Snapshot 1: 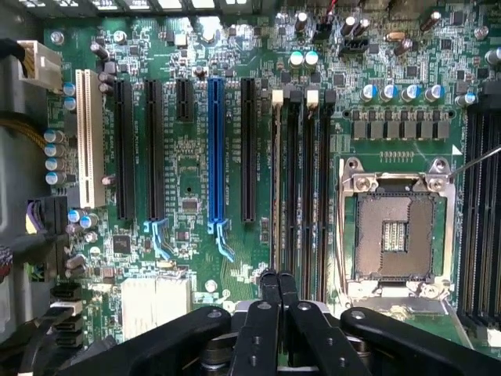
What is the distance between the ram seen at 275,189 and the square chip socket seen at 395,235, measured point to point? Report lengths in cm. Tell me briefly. approx 8.4 centimetres
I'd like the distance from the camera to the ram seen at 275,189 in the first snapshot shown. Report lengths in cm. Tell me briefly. About 20.0 centimetres from the camera.
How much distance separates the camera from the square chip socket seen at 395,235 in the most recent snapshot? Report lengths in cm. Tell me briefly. Roughly 20.0 centimetres from the viewpoint.
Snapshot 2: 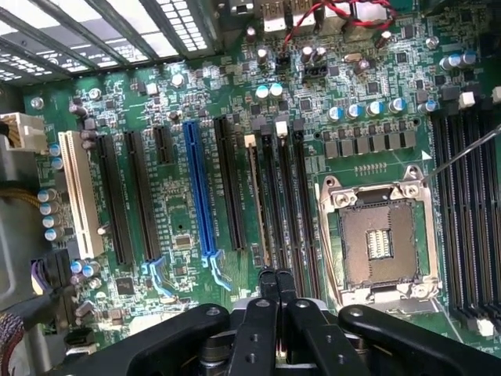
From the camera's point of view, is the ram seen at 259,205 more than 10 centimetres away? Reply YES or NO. YES
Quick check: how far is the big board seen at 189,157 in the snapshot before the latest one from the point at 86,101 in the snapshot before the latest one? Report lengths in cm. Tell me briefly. I get 7.1 centimetres.
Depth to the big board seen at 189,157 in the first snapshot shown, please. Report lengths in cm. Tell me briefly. Close to 20.4 centimetres.
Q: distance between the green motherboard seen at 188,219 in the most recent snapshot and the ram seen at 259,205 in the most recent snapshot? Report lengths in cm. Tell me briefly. roughly 5.1 centimetres
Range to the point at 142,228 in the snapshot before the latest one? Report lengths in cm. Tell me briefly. It's about 20.9 centimetres away.
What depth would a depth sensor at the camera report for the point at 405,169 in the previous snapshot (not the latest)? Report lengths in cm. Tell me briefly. Roughly 19.8 centimetres.
